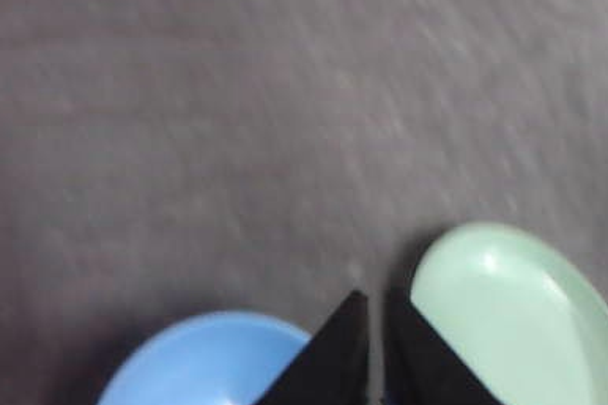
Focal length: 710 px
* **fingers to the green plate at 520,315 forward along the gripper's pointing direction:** 337 mm
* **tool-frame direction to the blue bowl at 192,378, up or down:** Down
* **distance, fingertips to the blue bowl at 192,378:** 263 mm
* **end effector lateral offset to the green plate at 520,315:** Right by 103 mm
